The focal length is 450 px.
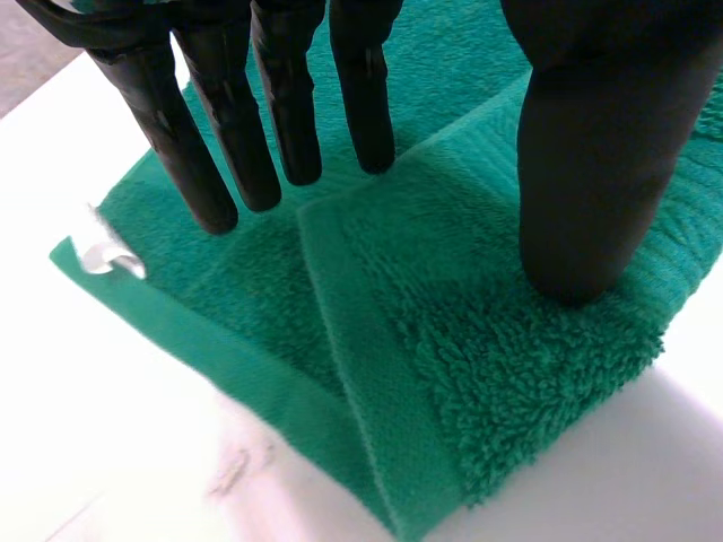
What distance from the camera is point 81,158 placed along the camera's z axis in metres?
0.335

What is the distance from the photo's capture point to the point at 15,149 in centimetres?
41.6

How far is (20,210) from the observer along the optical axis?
33.2 cm

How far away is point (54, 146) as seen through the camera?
1.234ft

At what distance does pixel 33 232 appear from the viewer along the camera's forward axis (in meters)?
0.305

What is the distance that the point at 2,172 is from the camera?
1.304 ft

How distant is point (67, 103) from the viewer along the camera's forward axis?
0.423m

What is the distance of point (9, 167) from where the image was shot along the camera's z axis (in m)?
0.394

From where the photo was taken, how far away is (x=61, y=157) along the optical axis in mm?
354
